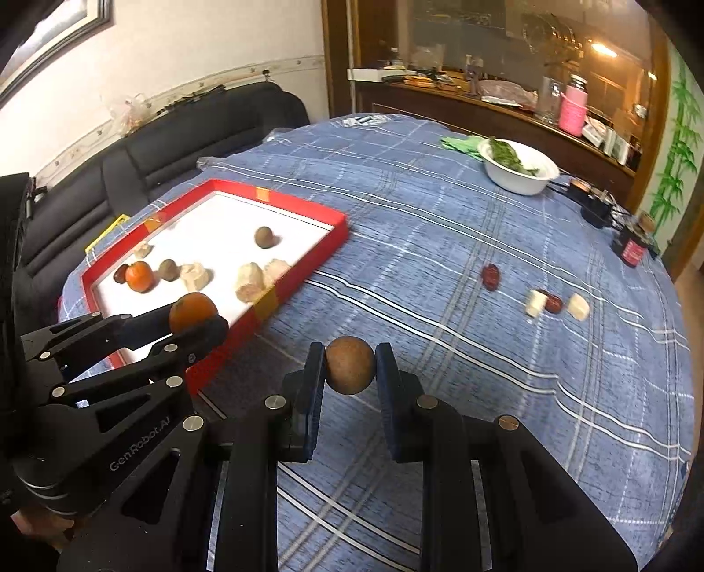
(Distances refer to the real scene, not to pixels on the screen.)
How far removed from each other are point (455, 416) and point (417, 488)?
0.10 meters

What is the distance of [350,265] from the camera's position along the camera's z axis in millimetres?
256

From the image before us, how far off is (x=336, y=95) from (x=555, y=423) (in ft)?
5.14

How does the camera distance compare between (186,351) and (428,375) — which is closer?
(186,351)

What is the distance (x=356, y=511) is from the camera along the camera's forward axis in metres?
0.12

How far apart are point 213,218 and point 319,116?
55.44 inches

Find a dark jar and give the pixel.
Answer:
(634, 249)

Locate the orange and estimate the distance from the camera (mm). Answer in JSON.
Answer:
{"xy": [192, 311], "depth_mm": 138}

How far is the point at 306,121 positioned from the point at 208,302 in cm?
139.8

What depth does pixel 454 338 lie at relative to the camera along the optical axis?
0.20 metres

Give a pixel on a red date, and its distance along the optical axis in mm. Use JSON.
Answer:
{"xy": [491, 276], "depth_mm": 226}

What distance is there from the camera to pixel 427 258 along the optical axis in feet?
0.85

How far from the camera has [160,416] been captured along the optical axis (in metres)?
0.07

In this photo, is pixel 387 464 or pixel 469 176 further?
pixel 469 176

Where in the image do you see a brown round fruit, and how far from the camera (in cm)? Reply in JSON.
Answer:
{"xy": [351, 370], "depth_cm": 10.3}

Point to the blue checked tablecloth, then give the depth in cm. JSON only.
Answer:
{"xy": [440, 220], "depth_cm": 30.3}

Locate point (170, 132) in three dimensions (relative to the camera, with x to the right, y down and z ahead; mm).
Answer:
(-775, -676, 853)

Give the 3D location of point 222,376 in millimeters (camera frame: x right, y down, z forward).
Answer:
(-95, 67, 181)

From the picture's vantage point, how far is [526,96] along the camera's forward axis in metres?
0.62

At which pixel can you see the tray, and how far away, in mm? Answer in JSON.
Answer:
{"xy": [304, 205], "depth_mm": 295}

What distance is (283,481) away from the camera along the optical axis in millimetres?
132

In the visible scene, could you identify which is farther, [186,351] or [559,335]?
[559,335]

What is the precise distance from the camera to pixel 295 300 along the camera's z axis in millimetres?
232
